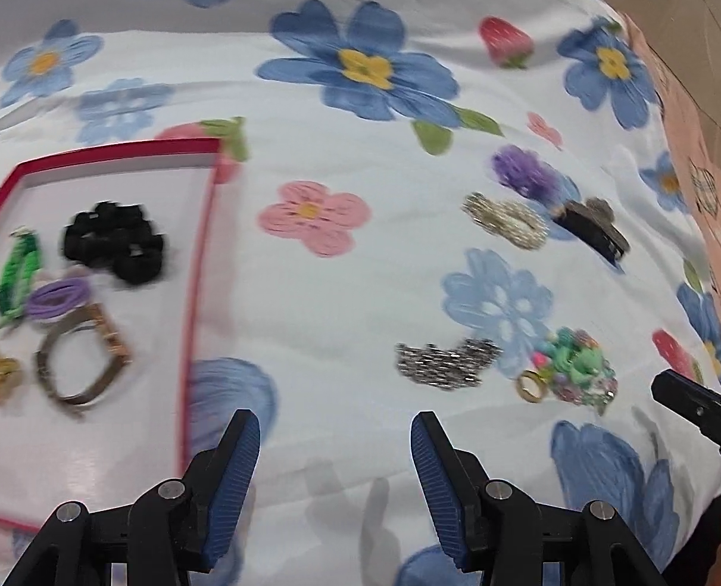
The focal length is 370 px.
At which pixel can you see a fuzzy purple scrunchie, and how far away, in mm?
[522, 170], 367 mm

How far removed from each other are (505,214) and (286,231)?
20.2 cm

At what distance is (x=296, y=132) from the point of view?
32.7cm

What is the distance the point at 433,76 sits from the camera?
0.477 metres

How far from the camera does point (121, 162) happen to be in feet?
0.850

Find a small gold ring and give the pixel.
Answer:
(530, 386)

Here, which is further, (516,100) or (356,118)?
(516,100)

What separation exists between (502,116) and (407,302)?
16.74 inches

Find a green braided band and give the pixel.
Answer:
(17, 277)

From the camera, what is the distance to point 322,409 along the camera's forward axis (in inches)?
7.20

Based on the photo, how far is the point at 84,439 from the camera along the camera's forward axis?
0.458 ft

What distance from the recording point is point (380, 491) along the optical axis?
15.5 cm

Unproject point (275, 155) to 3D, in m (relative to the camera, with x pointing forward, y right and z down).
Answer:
(0.305, -0.073, -0.123)

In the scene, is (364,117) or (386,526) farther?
(364,117)

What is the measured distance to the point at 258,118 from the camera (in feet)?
1.075

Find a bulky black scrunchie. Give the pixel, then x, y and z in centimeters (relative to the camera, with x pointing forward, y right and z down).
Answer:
(114,241), at (19.8, -15.8, -3.7)

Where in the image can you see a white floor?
(200,304)

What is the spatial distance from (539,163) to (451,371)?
0.298 meters

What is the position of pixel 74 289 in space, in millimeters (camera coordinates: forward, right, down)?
(177, -175, -7)

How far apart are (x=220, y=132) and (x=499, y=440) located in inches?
13.16

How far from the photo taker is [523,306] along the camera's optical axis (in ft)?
0.882

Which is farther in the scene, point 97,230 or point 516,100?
point 516,100

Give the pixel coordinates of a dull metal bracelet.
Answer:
(80, 361)
